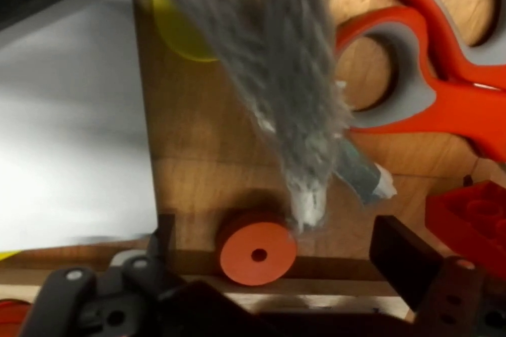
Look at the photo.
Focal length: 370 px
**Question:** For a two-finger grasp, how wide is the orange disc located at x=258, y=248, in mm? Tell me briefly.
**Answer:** Close to 34 millimeters.

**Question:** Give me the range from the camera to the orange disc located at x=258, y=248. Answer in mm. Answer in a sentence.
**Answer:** The orange disc located at x=258, y=248 sits about 167 millimeters away.

